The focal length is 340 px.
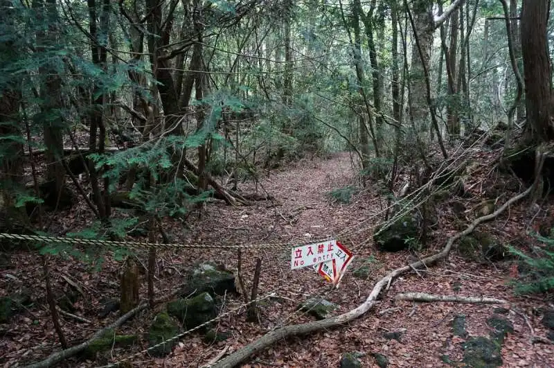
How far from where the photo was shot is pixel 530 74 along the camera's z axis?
580 cm

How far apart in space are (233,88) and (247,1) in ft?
4.57

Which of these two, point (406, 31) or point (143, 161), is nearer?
point (143, 161)

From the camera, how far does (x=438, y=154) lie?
8.30m

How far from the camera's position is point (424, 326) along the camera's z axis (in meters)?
3.99

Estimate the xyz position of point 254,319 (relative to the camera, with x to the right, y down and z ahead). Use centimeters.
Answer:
(-29, 172, 429)

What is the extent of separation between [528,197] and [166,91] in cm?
695

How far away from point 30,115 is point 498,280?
6452 millimetres

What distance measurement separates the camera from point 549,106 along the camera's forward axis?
579cm

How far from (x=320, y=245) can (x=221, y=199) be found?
5950 mm

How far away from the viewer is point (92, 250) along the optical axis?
11.9 feet

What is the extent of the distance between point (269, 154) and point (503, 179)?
37.2ft

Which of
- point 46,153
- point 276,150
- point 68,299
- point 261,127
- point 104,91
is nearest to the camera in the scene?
point 104,91

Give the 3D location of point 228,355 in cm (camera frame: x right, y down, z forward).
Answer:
(-54, 188, 371)

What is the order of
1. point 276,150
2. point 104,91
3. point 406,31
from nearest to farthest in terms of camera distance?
1. point 104,91
2. point 406,31
3. point 276,150

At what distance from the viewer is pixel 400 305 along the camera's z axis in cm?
445

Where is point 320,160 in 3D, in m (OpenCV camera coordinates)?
(2.48, -1.33, 19.08)

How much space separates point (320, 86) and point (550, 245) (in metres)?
5.74

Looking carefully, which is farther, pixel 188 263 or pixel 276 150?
pixel 276 150

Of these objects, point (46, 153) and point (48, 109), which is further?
point (46, 153)

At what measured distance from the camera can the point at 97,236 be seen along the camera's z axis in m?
3.99

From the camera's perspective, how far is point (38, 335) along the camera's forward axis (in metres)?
4.06

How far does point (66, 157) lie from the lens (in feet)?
13.6
